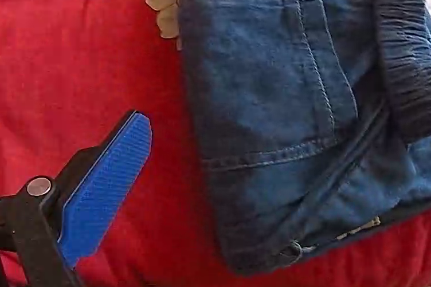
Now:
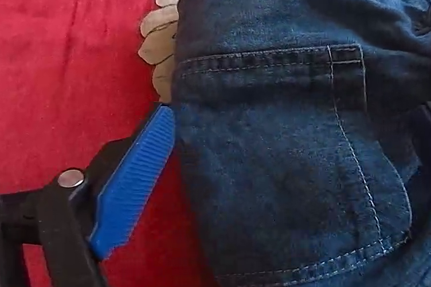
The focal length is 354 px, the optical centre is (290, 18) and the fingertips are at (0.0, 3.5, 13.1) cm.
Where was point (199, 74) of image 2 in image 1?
[200, 1]
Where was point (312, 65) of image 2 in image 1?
out of view
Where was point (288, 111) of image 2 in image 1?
[266, 32]
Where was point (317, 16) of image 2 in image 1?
out of view
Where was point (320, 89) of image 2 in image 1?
[290, 16]
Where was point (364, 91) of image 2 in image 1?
[323, 18]
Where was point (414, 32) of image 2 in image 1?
out of view
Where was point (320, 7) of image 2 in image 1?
out of view
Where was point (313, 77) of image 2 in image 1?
[285, 6]
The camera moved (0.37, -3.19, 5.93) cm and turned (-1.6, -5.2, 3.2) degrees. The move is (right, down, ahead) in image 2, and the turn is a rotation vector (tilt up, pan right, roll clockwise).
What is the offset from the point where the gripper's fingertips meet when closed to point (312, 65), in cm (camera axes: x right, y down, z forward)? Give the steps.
In image 1: out of view, so can't triangulate
Estimated depth ≈ 14.1 cm
Right of the camera = (x - centre x) · depth / focal length = (312 - 290) · 14.1 / 354 = 0.9 cm
Down from the camera = (y - centre y) · depth / focal length = (65 - 18) · 14.1 / 354 = 1.9 cm
Offset = (right, down, depth) - fingertips = (0.9, 1.9, 14.1) - (0.0, 3.5, 13.1) = (0.9, -1.6, 1.0) cm
Between the fingers? maybe
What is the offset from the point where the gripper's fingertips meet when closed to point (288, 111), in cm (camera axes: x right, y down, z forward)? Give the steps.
In image 1: (266, 32)
Lens distortion: small
With the camera's turn undone = (266, 32) rotated by (1.6, 5.2, -3.2) degrees = (299, 23)
Parallax in y = 23 - 111 = -88 px
Pixels from centre = 23 - 18 = 5 px
Depth = (focal length · move down - pixels from centre · move ahead) / parallax = (354 · (-3.19) - 5 · 5.93) / (-88) = (-1129.26 - 29.65) / (-88) = -1158.91 / (-88) = 13.2 cm
Right of the camera = (x - centre x) · depth / focal length = (288 - 290) · 13.2 / 354 = -0.1 cm
Down from the camera = (y - centre y) · depth / focal length = (111 - 18) · 13.2 / 354 = 3.5 cm
Offset = (right, down, depth) - fingertips = (-0.1, 3.5, 13.2) - (0.0, 3.5, 13.1) = (-0.1, 0.0, 0.1) cm
Between the fingers? yes
